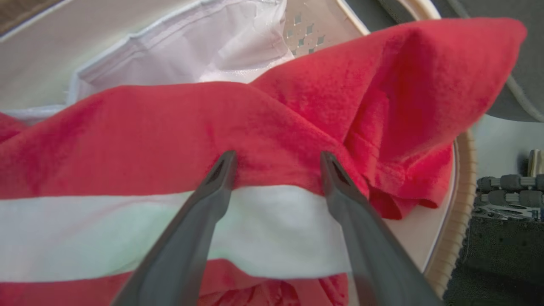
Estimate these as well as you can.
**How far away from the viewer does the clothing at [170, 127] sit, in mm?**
107

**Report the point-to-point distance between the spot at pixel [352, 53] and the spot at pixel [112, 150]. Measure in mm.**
131

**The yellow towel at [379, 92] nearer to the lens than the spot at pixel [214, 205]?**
no yellow towel in this image

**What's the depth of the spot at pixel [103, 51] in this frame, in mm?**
112

